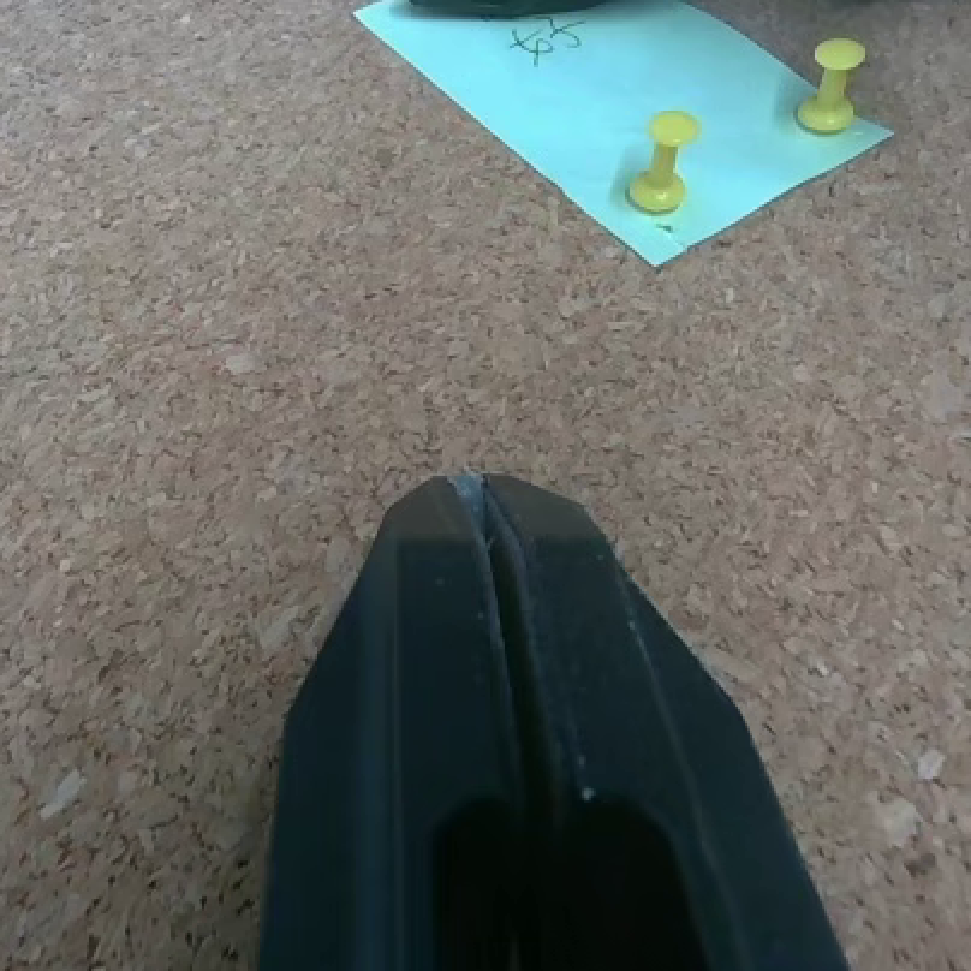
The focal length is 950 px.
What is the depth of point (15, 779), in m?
0.088
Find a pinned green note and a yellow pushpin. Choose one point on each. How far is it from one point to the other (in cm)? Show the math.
Pinned green note: at (568, 87), depth ≈ 15.1 cm
Yellow pushpin: at (840, 56), depth ≈ 13.5 cm
Difference in the image plane ≈ 3.7 cm
Depth difference = 15.1 - 13.5 = 1.6 cm
Distance = √(difference in the image plane² + depth difference²) = √(3.7² + 1.6²) = 4.0 cm
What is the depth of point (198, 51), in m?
0.157
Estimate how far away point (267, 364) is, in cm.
11.8
